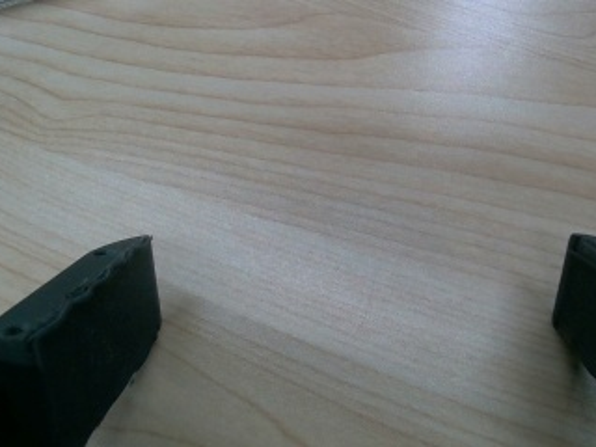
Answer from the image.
[request] Not the pixel distance, the real one: how far is the point at (x=53, y=213) from the point at (x=393, y=252), in mm?
[reply] approx 93 millimeters
[request] Depth-wise, which is further back, the point at (x=382, y=135) or the point at (x=310, y=300)?
[reply] I'd go with the point at (x=382, y=135).
[request] What is the Euclidean distance between the point at (x=382, y=135) and the point at (x=474, y=17), in mm?
[reply] Roughly 65 millimeters in a straight line.
[request] distance camera the point at (x=183, y=416)
Give it in mm.
[reply] Depth: 89 millimeters.
[request] Determine whether the point at (x=53, y=213) is positioned at a distance of less than 200 millimeters from the camera. Reply YES or NO.
[reply] YES
[request] what is distance of the point at (x=261, y=284) to the camera
Give it in mm.
[reply] I'd say 102 millimeters.
